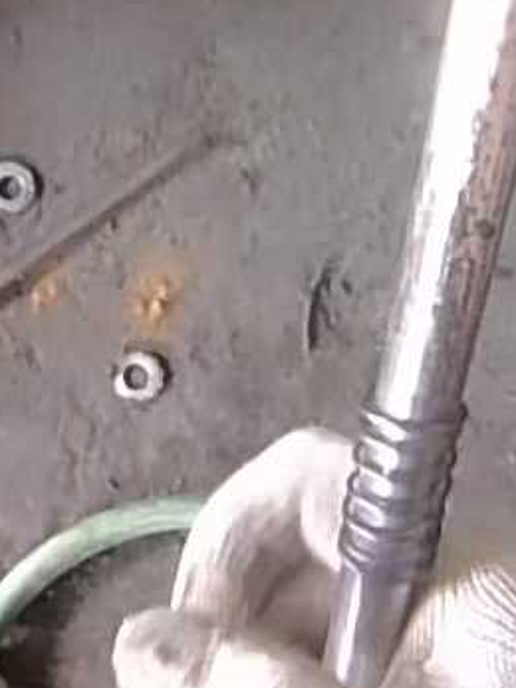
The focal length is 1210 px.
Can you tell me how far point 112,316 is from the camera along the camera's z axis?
55.5cm

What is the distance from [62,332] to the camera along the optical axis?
557mm

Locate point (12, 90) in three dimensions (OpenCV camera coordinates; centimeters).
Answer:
(-11.3, -11.6, 57.2)

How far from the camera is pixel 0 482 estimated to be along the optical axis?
1.804ft

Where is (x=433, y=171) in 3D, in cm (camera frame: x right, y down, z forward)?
(2.8, -2.7, 19.5)

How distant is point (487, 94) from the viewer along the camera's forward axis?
18.8 centimetres

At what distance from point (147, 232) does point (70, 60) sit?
0.088 metres

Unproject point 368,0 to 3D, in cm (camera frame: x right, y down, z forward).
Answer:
(5.0, -15.6, 57.3)

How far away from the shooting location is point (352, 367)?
1.808 feet

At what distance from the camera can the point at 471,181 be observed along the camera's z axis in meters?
0.194

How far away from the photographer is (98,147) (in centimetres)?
56.7

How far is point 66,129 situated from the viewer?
1.866 feet

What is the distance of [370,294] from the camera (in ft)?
1.809

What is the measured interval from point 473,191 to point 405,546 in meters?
0.074
